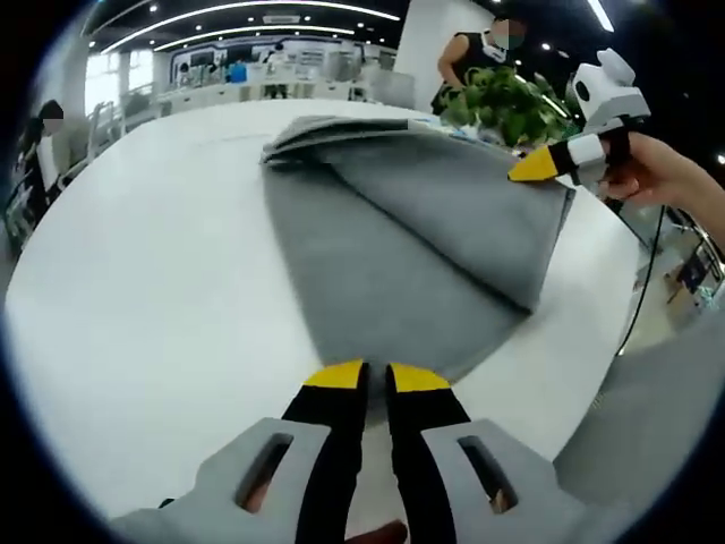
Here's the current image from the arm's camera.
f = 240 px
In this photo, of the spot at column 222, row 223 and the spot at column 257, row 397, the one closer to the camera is the spot at column 257, row 397.
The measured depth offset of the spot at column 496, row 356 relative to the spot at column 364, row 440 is 5 cm.
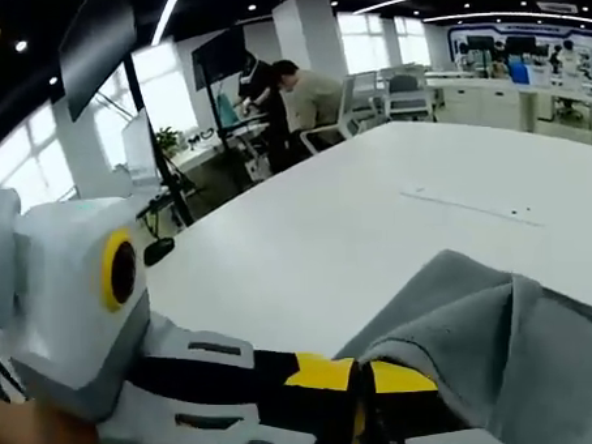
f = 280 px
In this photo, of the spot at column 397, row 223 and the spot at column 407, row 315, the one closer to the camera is the spot at column 407, row 315.
